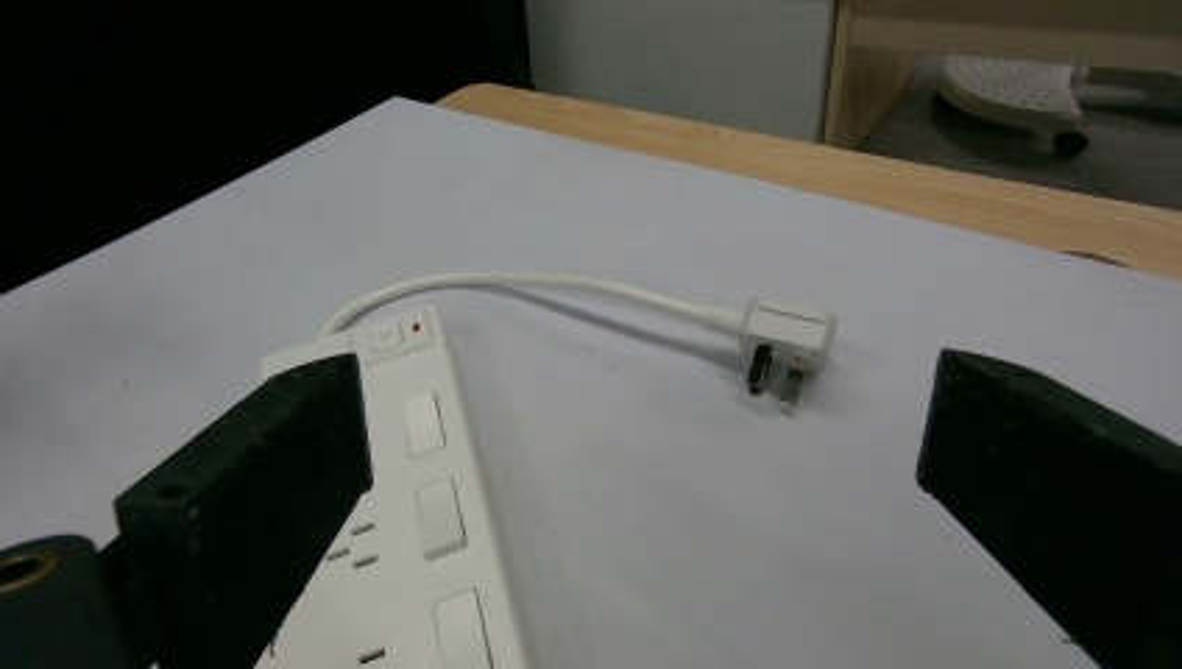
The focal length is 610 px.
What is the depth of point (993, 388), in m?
0.08
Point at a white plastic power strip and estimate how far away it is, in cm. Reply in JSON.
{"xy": [405, 606], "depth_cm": 18.4}
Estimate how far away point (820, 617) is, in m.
0.19
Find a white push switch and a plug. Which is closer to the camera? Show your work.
White push switch: pixel (458, 611), depth ≈ 18.0 cm
Plug: pixel (784, 330), depth ≈ 23.7 cm
Depths: 18.0 < 23.7
Answer: white push switch
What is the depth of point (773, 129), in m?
1.43
